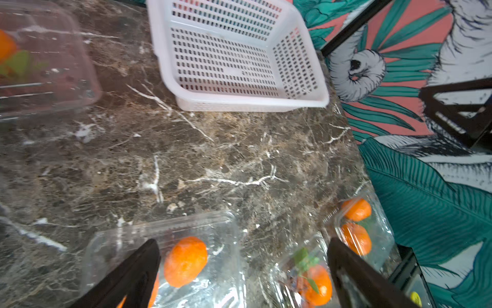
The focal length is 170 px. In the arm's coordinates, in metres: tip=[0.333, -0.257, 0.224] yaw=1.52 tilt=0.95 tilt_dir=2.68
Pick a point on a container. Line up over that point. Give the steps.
Container: at (216, 289)
Where the gripper would land: (175, 231)
Error right in the image ≈ 0.071 m
Error up in the image ≈ -0.079 m
Image right, in the arm's axes = (cos(yaw), sin(yaw)) = (cos(1.52), sin(1.52)) = (0.051, 0.999)
Image up, in the arm's axes = (-sin(yaw), cos(yaw)) = (-0.999, 0.051)
Move = error right × image right + error up × image up = 0.071 × (0.051, 0.999) + (-0.079) × (-0.999, 0.051) = (0.083, 0.067) m
Goal = tip + move = (0.333, -0.257) + (0.083, 0.067) = (0.416, -0.190) m
Length of the move = √(0.083² + 0.067²) = 0.107 m
Lined up to begin with (within 0.02 m)? 0.107 ≥ 0.02, so no
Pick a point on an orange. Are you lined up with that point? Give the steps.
Orange: at (185, 262)
Where the gripper would land: (175, 231)
Error right in the image ≈ 0.008 m
Error up in the image ≈ -0.031 m
Image right, in the arm's axes = (cos(yaw), sin(yaw)) = (cos(1.52), sin(1.52)) = (0.051, 0.999)
Image up, in the arm's axes = (-sin(yaw), cos(yaw)) = (-0.999, 0.051)
Move = error right × image right + error up × image up = 0.008 × (0.051, 0.999) + (-0.031) × (-0.999, 0.051) = (0.031, 0.006) m
Goal = tip + move = (0.333, -0.257) + (0.031, 0.006) = (0.364, -0.251) m
Length of the move = √(0.031² + 0.006²) = 0.032 m
Lined up (within 0.02 m)? 0.032 ≥ 0.02, so no
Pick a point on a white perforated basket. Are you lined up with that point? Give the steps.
White perforated basket: at (234, 51)
Where the gripper would land: (175, 231)
Error right in the image ≈ 0.090 m
Error up in the image ≈ 0.379 m
Image right, in the arm's axes = (cos(yaw), sin(yaw)) = (cos(1.52), sin(1.52)) = (0.051, 0.999)
Image up, in the arm's axes = (-sin(yaw), cos(yaw)) = (-0.999, 0.051)
Move = error right × image right + error up × image up = 0.090 × (0.051, 0.999) + 0.379 × (-0.999, 0.051) = (-0.374, 0.109) m
Goal = tip + move = (0.333, -0.257) + (-0.374, 0.109) = (-0.041, -0.148) m
Length of the move = √((-0.374)² + 0.109²) = 0.390 m
Lined up (within 0.02 m)? 0.390 ≥ 0.02, so no
